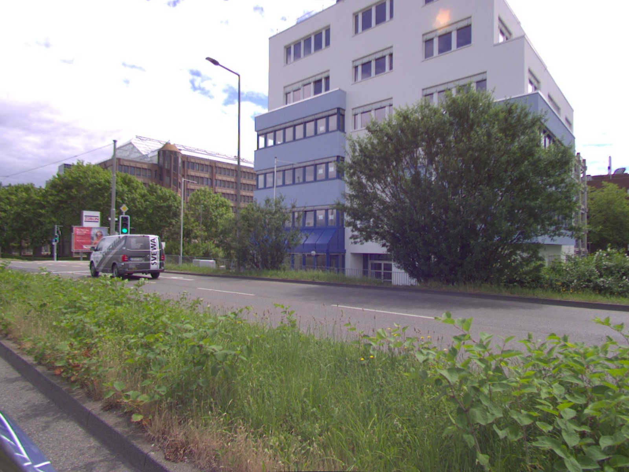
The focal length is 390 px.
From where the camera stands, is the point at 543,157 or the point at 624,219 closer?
the point at 543,157

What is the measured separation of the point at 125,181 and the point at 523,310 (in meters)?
62.3

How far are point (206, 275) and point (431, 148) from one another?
12.6 metres

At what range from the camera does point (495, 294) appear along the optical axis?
1064 centimetres

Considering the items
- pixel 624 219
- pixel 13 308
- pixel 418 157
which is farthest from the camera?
pixel 624 219

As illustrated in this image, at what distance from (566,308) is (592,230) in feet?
10.7

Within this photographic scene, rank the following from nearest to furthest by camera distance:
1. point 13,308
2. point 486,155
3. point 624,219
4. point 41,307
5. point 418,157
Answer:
1. point 41,307
2. point 13,308
3. point 486,155
4. point 418,157
5. point 624,219

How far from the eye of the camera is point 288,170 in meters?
33.9

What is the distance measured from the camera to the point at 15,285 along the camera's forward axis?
8.59 m

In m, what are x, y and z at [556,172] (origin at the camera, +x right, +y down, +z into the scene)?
(6.53, -1.66, 10.47)

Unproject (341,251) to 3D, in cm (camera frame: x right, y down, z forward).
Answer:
(211, 119, 3006)

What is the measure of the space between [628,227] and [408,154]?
85.6m

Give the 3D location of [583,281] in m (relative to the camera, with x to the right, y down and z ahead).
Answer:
(9.45, 1.55, 13.59)

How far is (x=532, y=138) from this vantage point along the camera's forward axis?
34.6 ft

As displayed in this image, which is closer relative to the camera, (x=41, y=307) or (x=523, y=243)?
(x=41, y=307)

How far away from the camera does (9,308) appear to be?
708 centimetres

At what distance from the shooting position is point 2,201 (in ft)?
215

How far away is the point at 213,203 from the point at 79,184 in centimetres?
1906

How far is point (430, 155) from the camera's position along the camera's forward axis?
39.9 feet

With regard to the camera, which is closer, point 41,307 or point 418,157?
point 41,307

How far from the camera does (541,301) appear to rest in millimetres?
9521

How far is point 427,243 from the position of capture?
39.7 ft

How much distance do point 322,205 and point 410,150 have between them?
19265 mm
